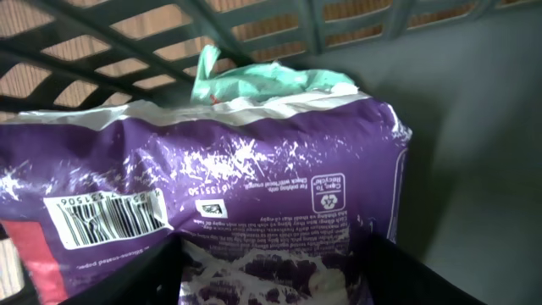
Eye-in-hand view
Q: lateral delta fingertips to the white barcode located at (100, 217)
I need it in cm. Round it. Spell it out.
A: Left: five centimetres.
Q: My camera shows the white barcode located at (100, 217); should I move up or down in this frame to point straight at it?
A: Up.
